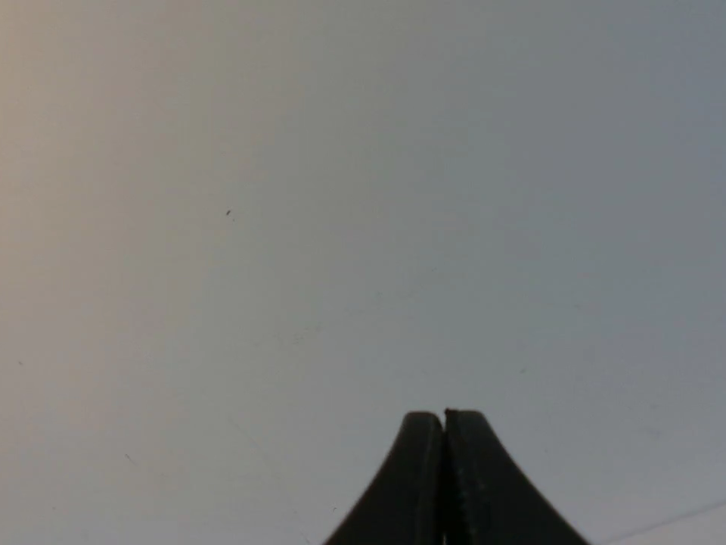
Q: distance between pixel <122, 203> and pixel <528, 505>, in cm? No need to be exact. approx 39 centimeters
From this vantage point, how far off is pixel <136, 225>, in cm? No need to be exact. It's roughly 43 centimeters from the lens.
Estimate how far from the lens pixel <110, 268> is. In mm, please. Its depth is about 437 millimeters.
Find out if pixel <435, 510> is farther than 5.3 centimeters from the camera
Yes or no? yes
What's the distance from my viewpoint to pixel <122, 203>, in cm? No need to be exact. That's 43 centimeters.
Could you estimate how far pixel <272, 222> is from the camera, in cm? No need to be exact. I'd say 42 centimeters.
